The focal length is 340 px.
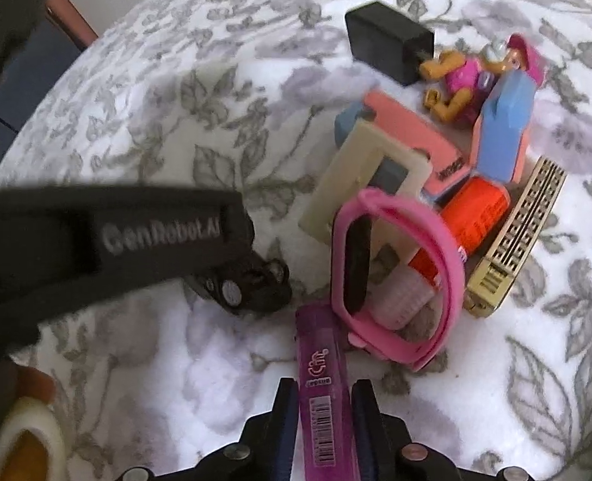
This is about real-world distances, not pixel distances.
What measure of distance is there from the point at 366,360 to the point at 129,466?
14.8 centimetres

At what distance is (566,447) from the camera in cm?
8.4

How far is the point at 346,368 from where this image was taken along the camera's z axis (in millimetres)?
131

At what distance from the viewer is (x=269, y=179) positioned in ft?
0.60

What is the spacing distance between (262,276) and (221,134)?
0.12 m

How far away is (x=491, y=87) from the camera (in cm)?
14.0

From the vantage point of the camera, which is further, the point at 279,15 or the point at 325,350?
the point at 279,15

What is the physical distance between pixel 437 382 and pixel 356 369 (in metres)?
0.03

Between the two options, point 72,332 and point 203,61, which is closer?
point 72,332

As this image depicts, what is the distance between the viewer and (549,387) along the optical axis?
0.323 ft

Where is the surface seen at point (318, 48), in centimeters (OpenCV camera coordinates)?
(1.4, -14.8, 22.7)

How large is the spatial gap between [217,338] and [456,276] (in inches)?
4.44

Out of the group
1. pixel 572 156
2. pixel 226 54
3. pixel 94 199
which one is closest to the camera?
pixel 94 199

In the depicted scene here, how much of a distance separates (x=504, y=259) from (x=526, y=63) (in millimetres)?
118

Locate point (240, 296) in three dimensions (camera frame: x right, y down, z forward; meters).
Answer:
(-0.023, 0.023, 0.136)

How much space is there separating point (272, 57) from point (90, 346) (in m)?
0.25

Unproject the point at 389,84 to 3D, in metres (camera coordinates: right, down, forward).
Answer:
(0.055, -0.100, 0.189)

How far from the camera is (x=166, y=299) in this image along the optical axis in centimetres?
17.5

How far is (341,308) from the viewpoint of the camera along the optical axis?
123 millimetres

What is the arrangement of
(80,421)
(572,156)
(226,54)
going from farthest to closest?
1. (226,54)
2. (80,421)
3. (572,156)

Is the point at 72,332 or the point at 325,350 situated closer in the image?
the point at 325,350

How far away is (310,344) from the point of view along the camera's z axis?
12.5 centimetres

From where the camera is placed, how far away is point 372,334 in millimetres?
121
